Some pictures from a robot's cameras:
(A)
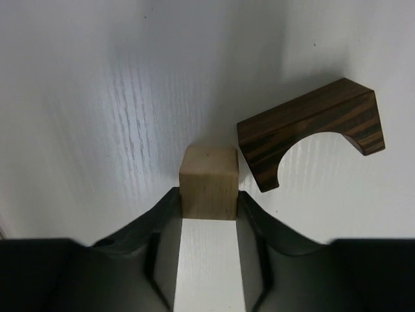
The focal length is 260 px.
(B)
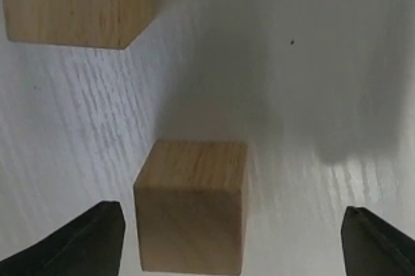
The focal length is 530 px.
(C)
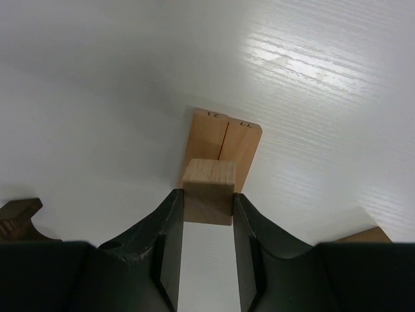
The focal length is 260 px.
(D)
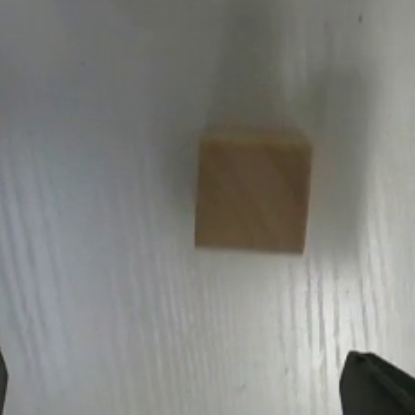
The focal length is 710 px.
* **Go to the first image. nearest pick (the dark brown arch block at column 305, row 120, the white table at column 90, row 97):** The dark brown arch block
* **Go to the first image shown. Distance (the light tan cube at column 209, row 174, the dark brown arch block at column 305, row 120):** 5.0 centimetres
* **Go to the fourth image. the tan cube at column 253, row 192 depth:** 18.7 centimetres
